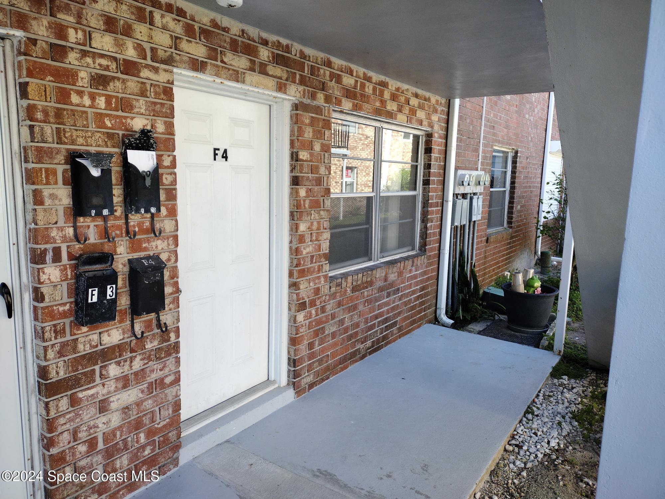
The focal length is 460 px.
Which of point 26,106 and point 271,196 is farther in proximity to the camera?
point 271,196

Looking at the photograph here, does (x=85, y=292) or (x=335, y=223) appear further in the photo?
(x=335, y=223)

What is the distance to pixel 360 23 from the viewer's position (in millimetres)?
2824

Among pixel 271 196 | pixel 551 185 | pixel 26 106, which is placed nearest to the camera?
pixel 26 106

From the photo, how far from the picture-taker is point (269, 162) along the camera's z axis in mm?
3352

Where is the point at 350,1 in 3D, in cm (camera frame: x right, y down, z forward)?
(10, -132, 246)

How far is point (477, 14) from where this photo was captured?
2.64 meters

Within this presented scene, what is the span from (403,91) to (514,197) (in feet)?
14.8

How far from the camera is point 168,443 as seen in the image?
2676 millimetres

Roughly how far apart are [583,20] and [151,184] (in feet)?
7.58

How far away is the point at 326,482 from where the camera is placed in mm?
2656

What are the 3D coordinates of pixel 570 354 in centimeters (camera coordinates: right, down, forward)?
(247, 109, 480)

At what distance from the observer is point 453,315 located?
6.01 m

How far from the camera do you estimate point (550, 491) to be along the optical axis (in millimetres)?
2764

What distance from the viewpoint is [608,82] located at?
2.45 m

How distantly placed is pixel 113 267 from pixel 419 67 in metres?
2.86

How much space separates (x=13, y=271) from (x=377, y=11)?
228 centimetres

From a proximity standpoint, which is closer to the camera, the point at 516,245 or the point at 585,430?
the point at 585,430

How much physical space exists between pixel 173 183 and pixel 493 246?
6.03 meters

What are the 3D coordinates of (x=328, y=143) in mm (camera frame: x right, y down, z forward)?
(-33, -835, 3660)

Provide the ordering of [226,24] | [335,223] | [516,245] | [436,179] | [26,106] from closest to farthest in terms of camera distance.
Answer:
[26,106], [226,24], [335,223], [436,179], [516,245]

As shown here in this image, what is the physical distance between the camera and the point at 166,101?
2471 millimetres

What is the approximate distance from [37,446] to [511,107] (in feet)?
25.1
